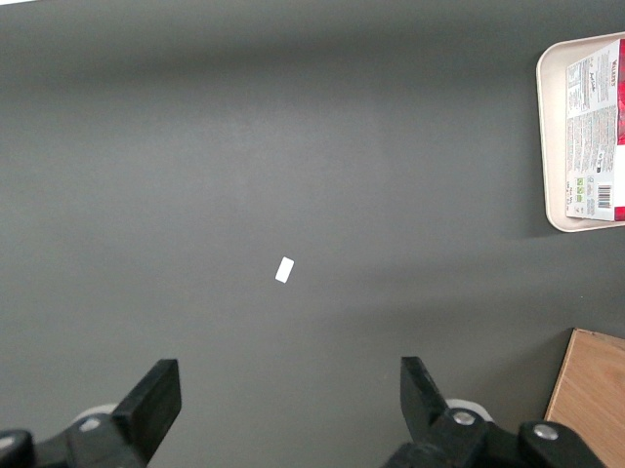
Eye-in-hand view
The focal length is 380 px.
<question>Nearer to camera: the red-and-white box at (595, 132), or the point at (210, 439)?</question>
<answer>the red-and-white box at (595, 132)</answer>
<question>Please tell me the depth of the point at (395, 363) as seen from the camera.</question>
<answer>about 605 mm</answer>
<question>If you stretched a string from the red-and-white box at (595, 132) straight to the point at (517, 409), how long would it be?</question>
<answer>about 428 mm</answer>
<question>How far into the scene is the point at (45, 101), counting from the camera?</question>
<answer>about 556 mm</answer>
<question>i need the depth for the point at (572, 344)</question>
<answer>about 561 mm</answer>
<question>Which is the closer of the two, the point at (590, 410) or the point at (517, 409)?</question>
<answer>the point at (590, 410)</answer>
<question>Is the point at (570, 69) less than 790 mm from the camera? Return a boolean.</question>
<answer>true</answer>
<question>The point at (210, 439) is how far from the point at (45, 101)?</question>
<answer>about 584 mm</answer>
